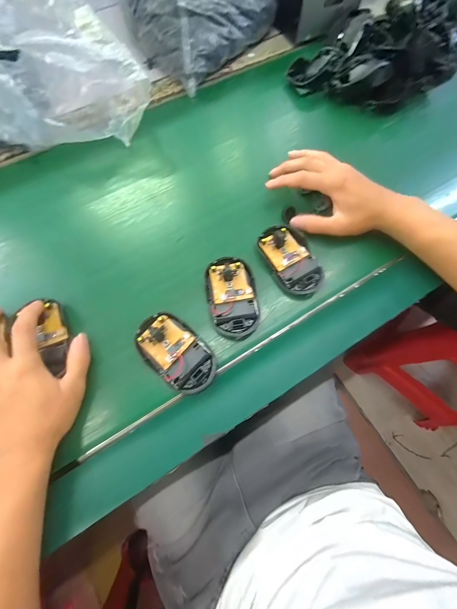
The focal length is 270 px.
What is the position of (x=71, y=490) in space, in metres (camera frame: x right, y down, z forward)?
(-0.150, 0.178, 0.261)

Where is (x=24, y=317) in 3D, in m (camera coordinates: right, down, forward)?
(-0.207, 0.014, 0.277)

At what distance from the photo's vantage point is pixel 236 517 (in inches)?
15.02

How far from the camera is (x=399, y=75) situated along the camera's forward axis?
428 millimetres

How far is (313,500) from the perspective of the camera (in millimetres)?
364

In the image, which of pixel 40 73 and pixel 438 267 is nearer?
pixel 438 267

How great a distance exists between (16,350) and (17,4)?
377mm

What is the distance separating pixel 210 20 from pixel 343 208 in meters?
0.37

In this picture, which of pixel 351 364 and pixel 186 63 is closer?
pixel 186 63

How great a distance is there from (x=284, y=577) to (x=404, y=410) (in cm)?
92.1

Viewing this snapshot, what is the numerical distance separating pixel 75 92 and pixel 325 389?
65.1cm

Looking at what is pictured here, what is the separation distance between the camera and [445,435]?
3.311ft

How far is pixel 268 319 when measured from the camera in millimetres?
313

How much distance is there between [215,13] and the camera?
40.8 centimetres

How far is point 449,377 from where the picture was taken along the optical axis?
1.00 m

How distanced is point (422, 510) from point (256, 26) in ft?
4.50

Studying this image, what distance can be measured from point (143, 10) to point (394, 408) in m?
1.29

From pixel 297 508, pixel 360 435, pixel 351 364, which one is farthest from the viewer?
pixel 351 364

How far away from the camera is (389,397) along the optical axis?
3.362 ft

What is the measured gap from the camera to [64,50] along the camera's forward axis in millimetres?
308

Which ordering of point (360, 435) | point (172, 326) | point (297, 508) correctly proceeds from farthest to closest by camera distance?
point (360, 435) → point (297, 508) → point (172, 326)

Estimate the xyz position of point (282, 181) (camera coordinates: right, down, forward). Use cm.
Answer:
(7.0, -15.6, 33.8)

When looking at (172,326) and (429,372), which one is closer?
(172,326)
